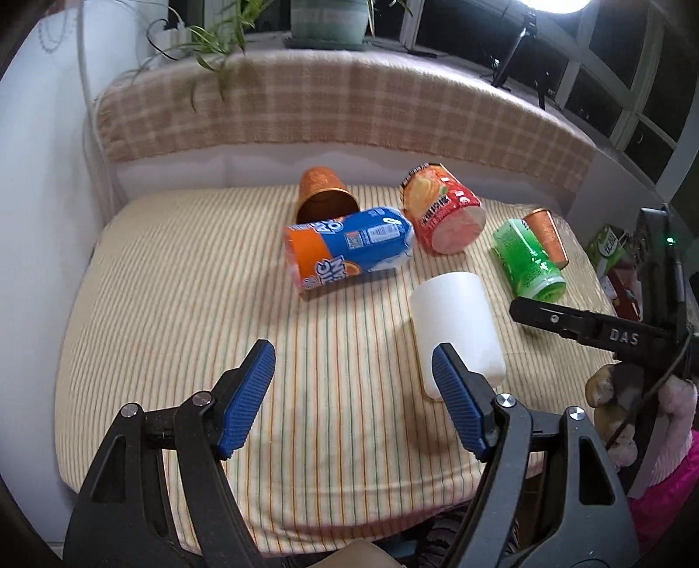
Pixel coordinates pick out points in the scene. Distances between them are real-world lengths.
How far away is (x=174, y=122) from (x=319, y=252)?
0.296m

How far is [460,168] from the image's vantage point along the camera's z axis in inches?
15.52

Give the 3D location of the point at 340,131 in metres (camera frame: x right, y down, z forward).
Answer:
(-0.015, -0.200, 0.333)

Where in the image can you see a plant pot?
(328, 19)

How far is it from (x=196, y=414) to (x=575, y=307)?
17.51 inches

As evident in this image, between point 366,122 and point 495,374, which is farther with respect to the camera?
point 366,122

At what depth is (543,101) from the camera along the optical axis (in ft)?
1.059

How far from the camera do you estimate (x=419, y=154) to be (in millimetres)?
370

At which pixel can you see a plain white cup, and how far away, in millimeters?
(457, 326), 190 millimeters

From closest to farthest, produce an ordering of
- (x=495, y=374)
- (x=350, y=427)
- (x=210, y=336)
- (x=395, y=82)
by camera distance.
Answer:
(x=495, y=374) < (x=350, y=427) < (x=210, y=336) < (x=395, y=82)

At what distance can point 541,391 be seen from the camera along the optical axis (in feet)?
0.726

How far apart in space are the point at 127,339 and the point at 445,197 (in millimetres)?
371

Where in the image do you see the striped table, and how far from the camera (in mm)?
[174,306], 233 mm

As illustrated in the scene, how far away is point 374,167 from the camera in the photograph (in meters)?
0.385

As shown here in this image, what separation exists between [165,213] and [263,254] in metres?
0.184

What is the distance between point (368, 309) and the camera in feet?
0.861

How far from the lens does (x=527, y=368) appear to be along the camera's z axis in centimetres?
23.7

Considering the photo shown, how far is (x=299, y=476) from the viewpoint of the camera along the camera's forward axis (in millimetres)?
162

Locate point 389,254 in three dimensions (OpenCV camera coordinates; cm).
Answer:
(3.5, -2.2, 25.3)

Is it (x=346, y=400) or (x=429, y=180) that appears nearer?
(x=346, y=400)
